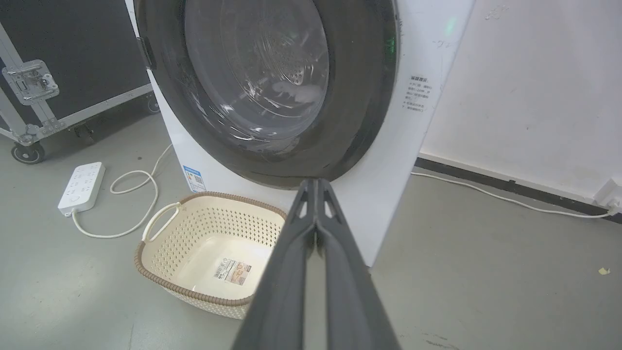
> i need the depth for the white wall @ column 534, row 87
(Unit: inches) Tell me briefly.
The depth is 27 in.
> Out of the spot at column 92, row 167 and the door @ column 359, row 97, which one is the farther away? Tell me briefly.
It would be the spot at column 92, row 167.
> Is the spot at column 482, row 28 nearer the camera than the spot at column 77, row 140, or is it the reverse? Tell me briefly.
The closer one is the spot at column 482, row 28.
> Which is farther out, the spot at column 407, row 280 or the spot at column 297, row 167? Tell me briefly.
That's the spot at column 407, row 280.
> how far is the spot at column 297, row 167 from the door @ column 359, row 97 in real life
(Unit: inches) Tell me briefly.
7 in or so.
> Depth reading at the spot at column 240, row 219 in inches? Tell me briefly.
Approximately 25 in.
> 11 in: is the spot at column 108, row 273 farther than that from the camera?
yep
